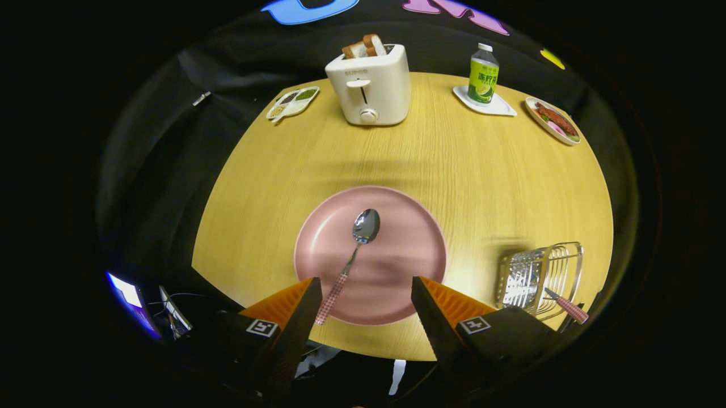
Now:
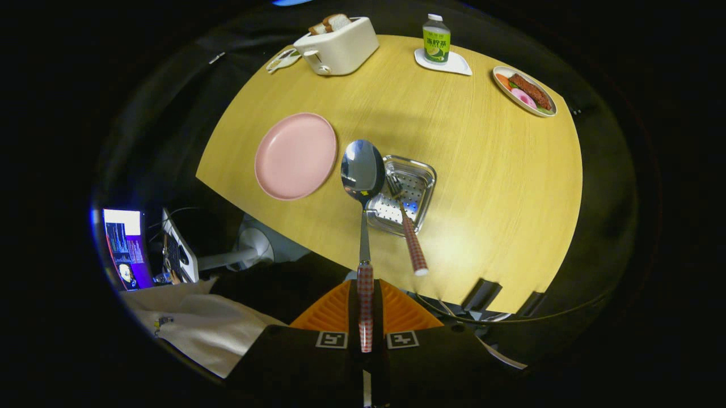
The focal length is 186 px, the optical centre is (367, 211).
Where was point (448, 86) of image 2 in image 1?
[508, 135]
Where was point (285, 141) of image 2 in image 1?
[340, 230]
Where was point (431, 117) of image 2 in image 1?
[517, 176]
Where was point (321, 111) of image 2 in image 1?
[385, 178]
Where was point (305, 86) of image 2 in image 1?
[339, 142]
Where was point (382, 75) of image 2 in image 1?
[440, 125]
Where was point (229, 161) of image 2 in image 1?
[239, 253]
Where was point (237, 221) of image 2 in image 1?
hidden
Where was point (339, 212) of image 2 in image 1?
hidden
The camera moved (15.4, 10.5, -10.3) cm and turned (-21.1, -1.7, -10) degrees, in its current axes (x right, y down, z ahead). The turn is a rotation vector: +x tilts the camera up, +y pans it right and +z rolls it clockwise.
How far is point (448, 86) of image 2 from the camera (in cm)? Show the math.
Same point in image 1: (508, 135)
Lens distortion: too large to triangulate
Depth by eye ≈ 29.0 cm
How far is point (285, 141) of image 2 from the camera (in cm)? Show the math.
Same point in image 1: (340, 230)
Lens distortion: too large to triangulate
Depth by eye ≈ 35.3 cm
